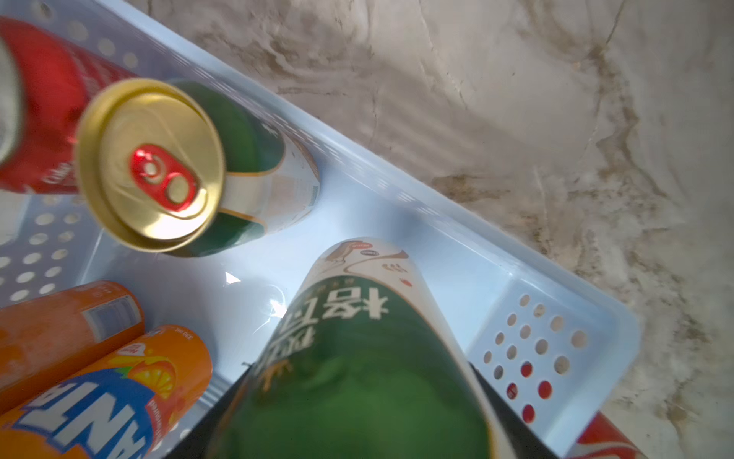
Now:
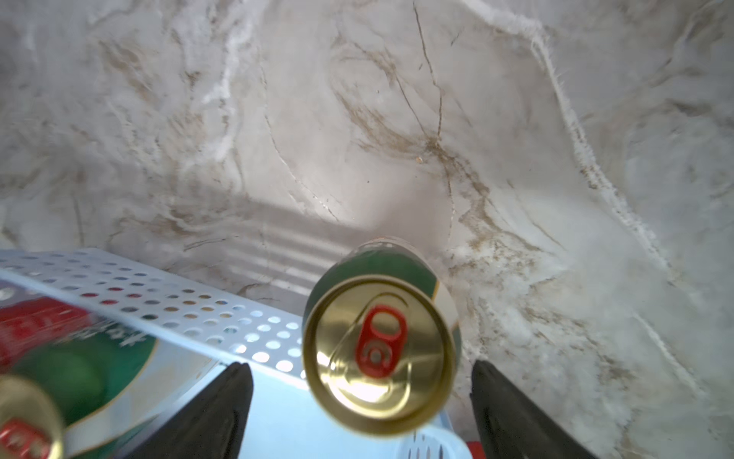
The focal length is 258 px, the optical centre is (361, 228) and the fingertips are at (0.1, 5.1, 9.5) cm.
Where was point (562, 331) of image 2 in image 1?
[658, 283]
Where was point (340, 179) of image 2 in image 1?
[483, 62]
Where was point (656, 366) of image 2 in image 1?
[729, 335]
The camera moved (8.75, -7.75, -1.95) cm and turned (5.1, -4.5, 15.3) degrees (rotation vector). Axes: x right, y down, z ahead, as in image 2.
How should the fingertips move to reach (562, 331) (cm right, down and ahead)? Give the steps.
In image 1: (658, 283)
Lens distortion: small
Corrected for the turn = (658, 283) rotated by (-5.1, 4.5, -15.3) degrees = (721, 221)
Shift in x = 721 − 562 = 159 px
Pixels from centre = 721 − 361 = 360 px
Depth = (focal length × move right − pixels from centre × move ahead) ÷ shift = (258 × 8.75 − 360 × (-1.95)) ÷ 159 = (2257.5 − (-702)) ÷ 159 = 2959.5 ÷ 159 = 18.6 cm
Right of the camera ≈ 14.6 cm
Down from the camera ≈ 7.0 cm
From the fingertips = (right, down, depth) − fingertips = (14.6, 7.0, 18.6) − (0.1, 5.1, 9.5) = (14.5, 1.9, 9.1) cm
Is that point where the fingertips would close? no
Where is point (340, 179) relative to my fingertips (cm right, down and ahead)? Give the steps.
In image 1: (483, 62)
Lens distortion: small
Corrected for the turn = (483, 62) rotated by (-5.1, 4.5, -15.3) degrees = (456, 60)
Shift in y = 60 − 179 = -119 px
Pixels from centre = 60 − 228 = -168 px
Depth = (focal length × move down − pixels from centre × move ahead) ÷ shift = (258 × (-7.75) − (-168) × (-1.95)) ÷ (-119) = (-1999.5 − 327.6) ÷ (-119) = -2327.1 ÷ (-119) = 19.6 cm
Right of the camera ≈ -1.6 cm
Down from the camera ≈ -3.5 cm
From the fingertips = (right, down, depth) − fingertips = (-1.6, -3.5, 19.6) − (0.1, 5.1, 9.5) = (-1.7, -8.6, 10.1) cm
Is that point where the fingertips would close? no
